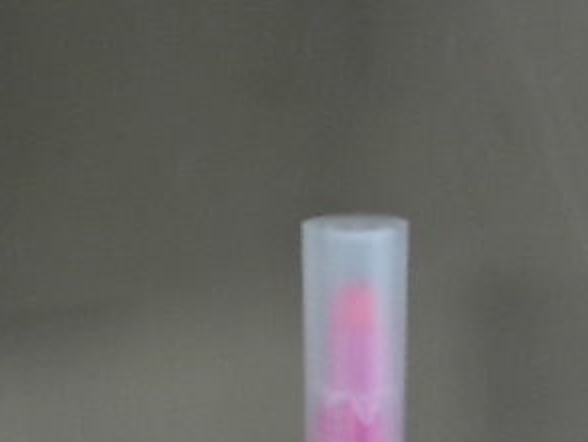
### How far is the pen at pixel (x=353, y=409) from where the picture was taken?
13.9cm

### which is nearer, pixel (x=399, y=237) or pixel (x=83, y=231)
pixel (x=399, y=237)

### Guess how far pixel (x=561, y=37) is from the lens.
20.4cm

